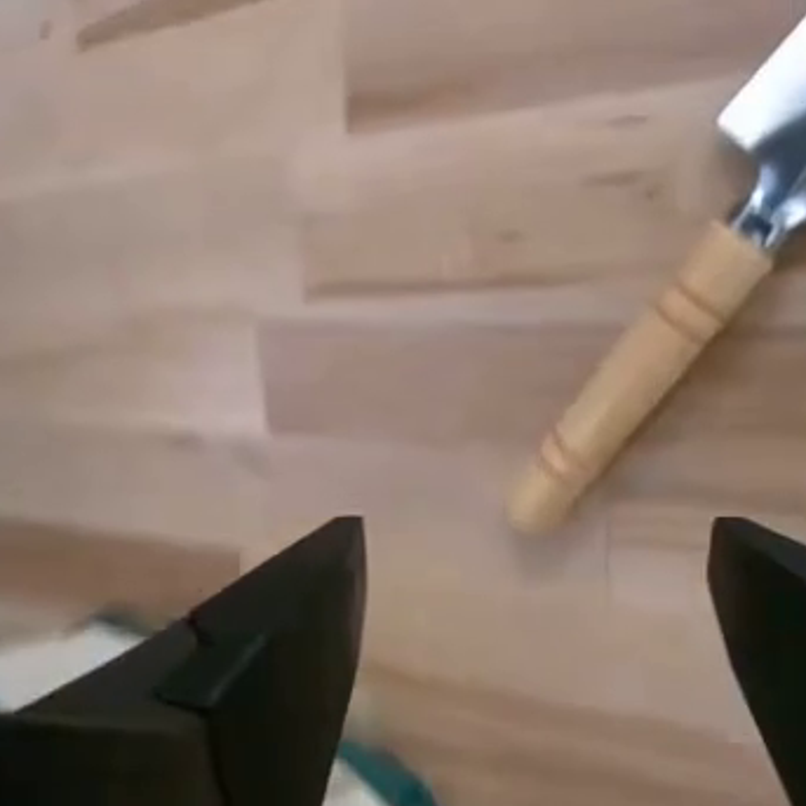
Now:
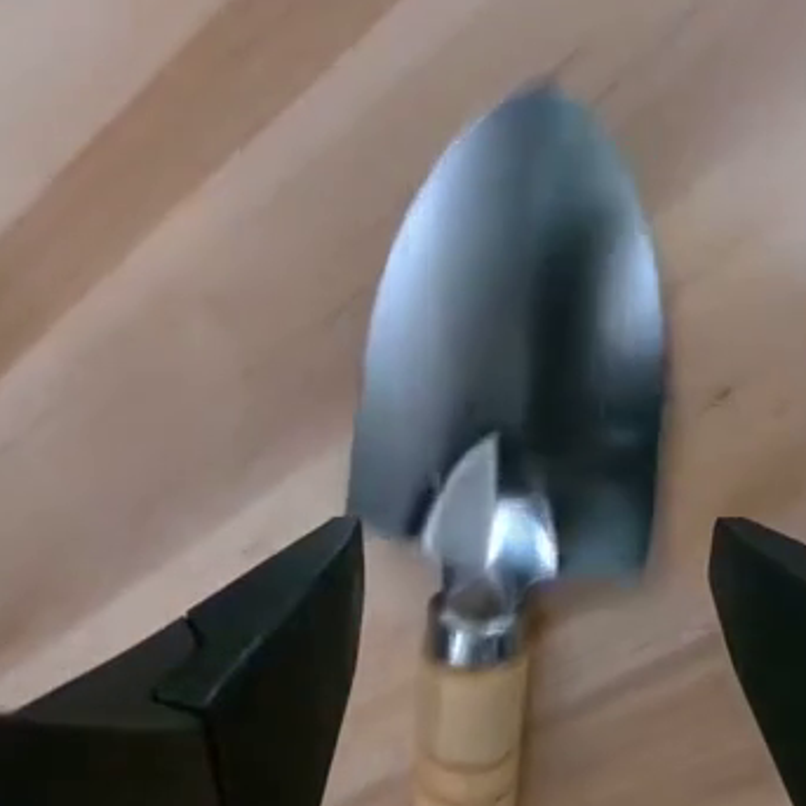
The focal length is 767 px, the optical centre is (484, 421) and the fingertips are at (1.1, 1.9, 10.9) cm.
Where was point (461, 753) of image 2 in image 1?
[700, 288]
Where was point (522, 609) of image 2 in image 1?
[787, 237]
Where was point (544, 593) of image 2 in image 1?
out of view
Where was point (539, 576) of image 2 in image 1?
out of view
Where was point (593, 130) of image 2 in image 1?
out of view
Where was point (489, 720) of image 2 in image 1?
[732, 279]
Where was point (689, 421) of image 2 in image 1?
out of view
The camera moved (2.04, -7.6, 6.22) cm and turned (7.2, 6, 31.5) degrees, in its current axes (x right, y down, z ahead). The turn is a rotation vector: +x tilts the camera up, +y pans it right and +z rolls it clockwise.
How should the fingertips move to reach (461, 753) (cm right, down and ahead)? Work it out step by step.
Match in image 1: (700, 288)
Lens distortion: small
Corrected for the turn = (700, 288) rotated by (-7.2, -6, -31.5) degrees = (544, 315)
Shift in y = 315 - 753 = -438 px
Pixels from centre = 315 - 421 = -106 px
Depth = (focal length * move down - pixels from centre * move ahead) / shift = (767 * (-7.6) - (-106) * 6.22) / (-438) = (-5829.2 - (-659.32)) / (-438) = -5169.88 / (-438) = 11.8 cm
Right of the camera = (x - centre x) * depth / focal length = (461 - 484) * 11.8 / 767 = -0.4 cm
Down from the camera = (y - centre y) * depth / focal length = (753 - 421) * 11.8 / 767 = 5.1 cm
Offset = (right, down, depth) - fingertips = (-0.4, 5.1, 11.8) - (1.1, 1.9, 10.9) = (-1.5, 3.2, 0.9) cm
Between the fingers? no
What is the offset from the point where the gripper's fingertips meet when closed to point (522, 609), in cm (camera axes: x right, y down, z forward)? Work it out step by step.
Match in image 1: (787, 237)
Lens distortion: small
Corrected for the turn = (787, 237) rotated by (-7.2, -6, -31.5) degrees = (587, 234)
Shift in y = 234 - 609 = -375 px
Pixels from centre = 234 - 421 = -187 px
Depth = (focal length * move down - pixels from centre * move ahead) / shift = (767 * (-7.6) - (-187) * 6.22) / (-375) = (-5829.2 - (-1163.14)) / (-375) = -4666.06 / (-375) = 12.4 cm
Right of the camera = (x - centre x) * depth / focal length = (522 - 484) * 12.4 / 767 = 0.6 cm
Down from the camera = (y - centre y) * depth / focal length = (609 - 421) * 12.4 / 767 = 3.0 cm
Offset = (right, down, depth) - fingertips = (0.6, 3.0, 12.4) - (1.1, 1.9, 10.9) = (-0.5, 1.1, 1.5) cm
Between the fingers? maybe
